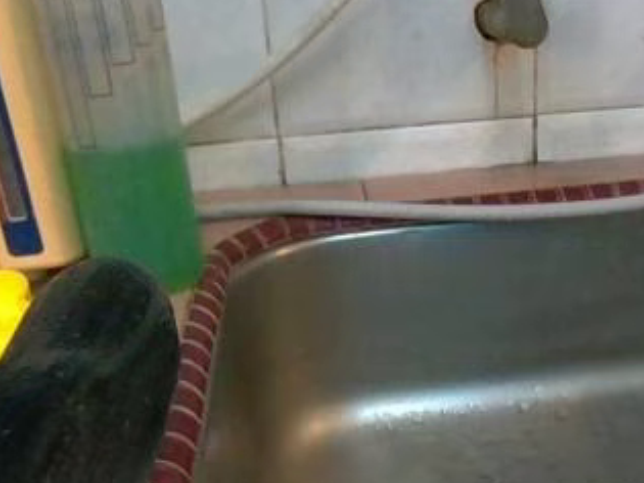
point [9, 136] depth estimate - 41 cm
point [438, 72] z-depth - 59 cm
est. distance point [223, 211] to point [99, 60] - 16 cm
which farther point [512, 172] or point [74, 181] - point [512, 172]
farther object (point [99, 60] | point [223, 211]) - point [223, 211]
camera range to point [225, 11] - 57 cm
